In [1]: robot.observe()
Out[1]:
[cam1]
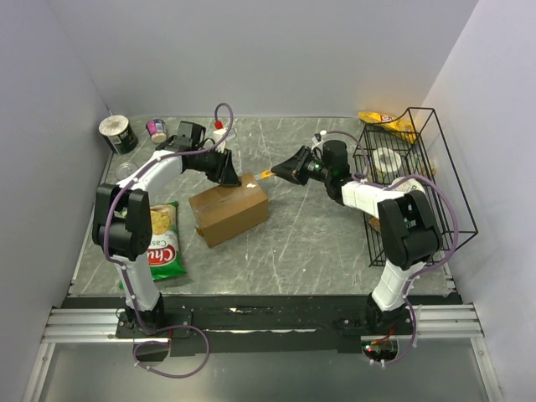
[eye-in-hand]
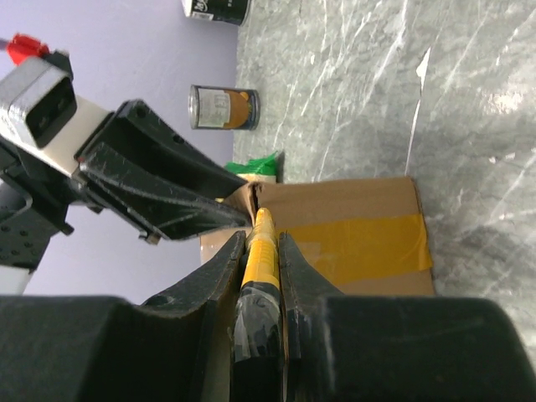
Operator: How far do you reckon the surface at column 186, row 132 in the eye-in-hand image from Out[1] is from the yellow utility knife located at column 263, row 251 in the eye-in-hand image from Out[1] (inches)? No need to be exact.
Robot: 26
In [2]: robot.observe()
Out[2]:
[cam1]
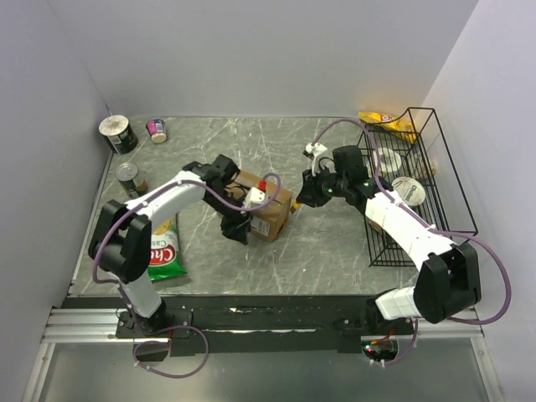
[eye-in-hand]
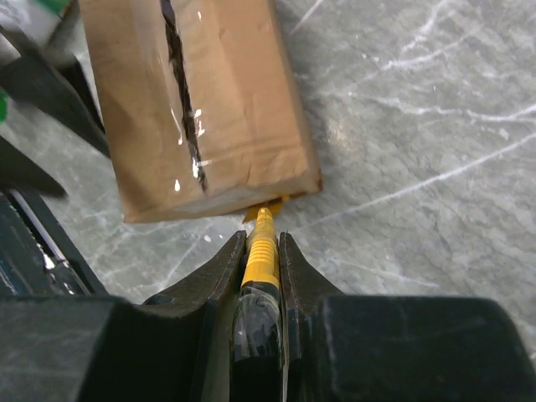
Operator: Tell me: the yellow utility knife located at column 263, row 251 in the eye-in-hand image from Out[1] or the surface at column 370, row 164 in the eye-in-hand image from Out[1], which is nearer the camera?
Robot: yellow utility knife located at column 263, row 251 in the eye-in-hand image from Out[1]
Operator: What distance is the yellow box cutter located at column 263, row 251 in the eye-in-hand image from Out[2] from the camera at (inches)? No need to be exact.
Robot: 5
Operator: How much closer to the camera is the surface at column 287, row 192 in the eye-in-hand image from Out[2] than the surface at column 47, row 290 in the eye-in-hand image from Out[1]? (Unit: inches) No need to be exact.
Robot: 18
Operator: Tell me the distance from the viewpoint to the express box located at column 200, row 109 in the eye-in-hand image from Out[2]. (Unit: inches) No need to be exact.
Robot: 7
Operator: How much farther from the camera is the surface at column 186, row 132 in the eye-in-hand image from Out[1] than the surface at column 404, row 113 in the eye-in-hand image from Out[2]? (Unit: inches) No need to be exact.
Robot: 17
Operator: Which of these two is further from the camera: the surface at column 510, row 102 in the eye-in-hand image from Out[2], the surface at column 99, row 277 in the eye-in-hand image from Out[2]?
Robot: surface at column 99, row 277 in the eye-in-hand image from Out[2]
